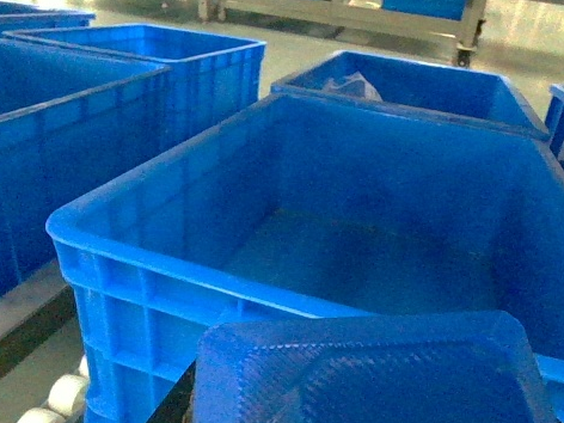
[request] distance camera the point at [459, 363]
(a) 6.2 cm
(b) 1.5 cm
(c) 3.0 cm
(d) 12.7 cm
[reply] (a)
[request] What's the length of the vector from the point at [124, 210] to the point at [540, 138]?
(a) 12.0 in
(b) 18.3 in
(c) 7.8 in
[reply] (b)
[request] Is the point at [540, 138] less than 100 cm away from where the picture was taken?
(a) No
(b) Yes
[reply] (b)
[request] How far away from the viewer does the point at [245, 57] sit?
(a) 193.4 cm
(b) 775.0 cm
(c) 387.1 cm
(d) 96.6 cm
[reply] (d)
